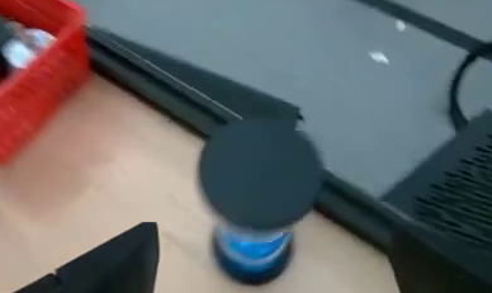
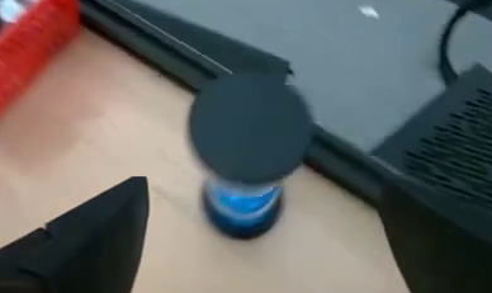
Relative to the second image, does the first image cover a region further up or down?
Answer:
up
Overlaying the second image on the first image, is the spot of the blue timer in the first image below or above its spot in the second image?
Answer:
below
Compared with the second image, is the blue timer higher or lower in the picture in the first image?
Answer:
lower
